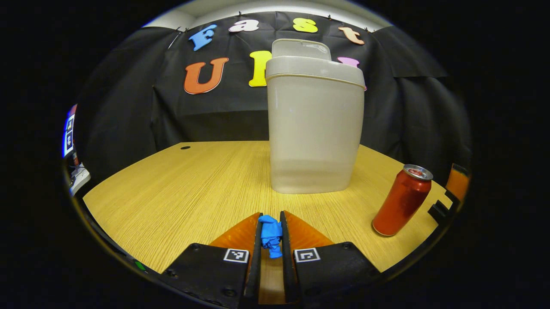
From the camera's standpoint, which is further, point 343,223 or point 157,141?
point 157,141

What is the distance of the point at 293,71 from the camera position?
0.17m

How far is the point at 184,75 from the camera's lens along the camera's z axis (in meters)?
0.56

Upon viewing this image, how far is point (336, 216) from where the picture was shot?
0.19m

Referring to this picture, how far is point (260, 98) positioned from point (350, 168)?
58.5 centimetres

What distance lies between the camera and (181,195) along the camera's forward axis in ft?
0.75

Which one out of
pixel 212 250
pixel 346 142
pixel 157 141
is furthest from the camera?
pixel 157 141

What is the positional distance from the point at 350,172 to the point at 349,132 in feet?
0.31

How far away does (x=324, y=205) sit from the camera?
0.22 meters

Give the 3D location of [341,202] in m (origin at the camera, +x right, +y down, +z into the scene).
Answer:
(0.128, 0.096, 0.223)

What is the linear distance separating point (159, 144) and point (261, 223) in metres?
0.94

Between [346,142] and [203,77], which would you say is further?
[203,77]

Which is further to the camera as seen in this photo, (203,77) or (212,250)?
(203,77)

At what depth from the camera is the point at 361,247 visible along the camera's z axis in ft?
0.38

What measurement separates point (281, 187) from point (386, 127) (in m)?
0.83

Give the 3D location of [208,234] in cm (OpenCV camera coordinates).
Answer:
(-9.3, 12.3, 15.1)

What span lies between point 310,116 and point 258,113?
1.672ft

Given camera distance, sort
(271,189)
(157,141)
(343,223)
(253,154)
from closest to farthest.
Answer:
(343,223) < (271,189) < (253,154) < (157,141)

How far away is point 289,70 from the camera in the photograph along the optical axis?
167 millimetres

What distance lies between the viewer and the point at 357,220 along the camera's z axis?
0.17m

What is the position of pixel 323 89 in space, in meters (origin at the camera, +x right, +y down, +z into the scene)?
(0.077, -0.121, 0.178)

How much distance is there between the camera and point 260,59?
0.57 m

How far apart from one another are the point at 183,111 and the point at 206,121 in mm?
179
